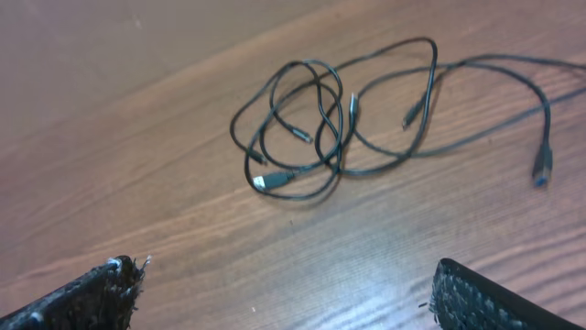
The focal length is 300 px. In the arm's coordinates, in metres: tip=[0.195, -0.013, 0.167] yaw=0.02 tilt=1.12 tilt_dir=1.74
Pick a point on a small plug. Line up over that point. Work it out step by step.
Small plug: at (544, 159)
Spot straight below the gripper: below the picture
Offset right in the picture ~ 0.185 m
Offset up in the picture ~ 0.136 m
Picture right, in the arm's axes = (cos(yaw), sin(yaw)) = (cos(0.02), sin(0.02)) = (1.000, 0.020)
Picture up, in the arm's axes = (-sin(yaw), cos(yaw)) = (-0.020, 1.000)
Move = offset right * picture right + offset up * picture up = 0.185 * (1.000, 0.020) + 0.136 * (-0.020, 1.000) = (0.182, 0.140) m
New position = tip + move = (0.195, -0.013) + (0.182, 0.140) = (0.377, 0.127) m
Length of the move = sqrt(0.182**2 + 0.140**2) = 0.230 m
Lined up to begin with (within 0.02 m)? 0.230 >= 0.02, so no
